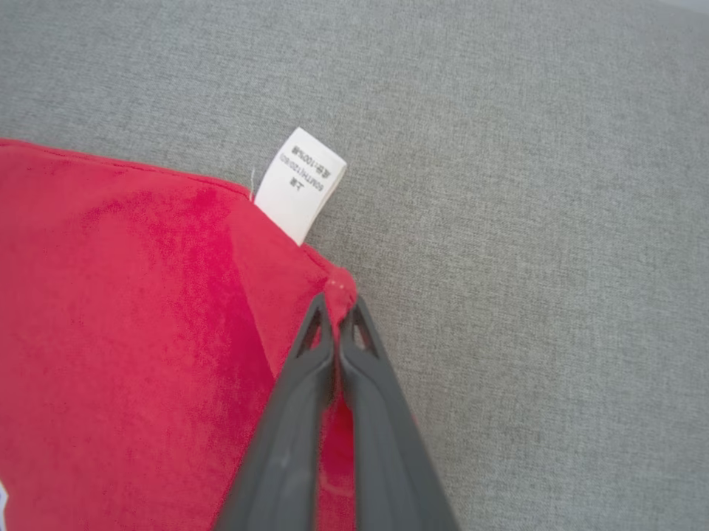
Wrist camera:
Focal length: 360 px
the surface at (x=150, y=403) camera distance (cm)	13.3
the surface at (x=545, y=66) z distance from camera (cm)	19.3
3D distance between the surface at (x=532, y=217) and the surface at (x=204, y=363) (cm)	15.2
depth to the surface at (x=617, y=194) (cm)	17.3
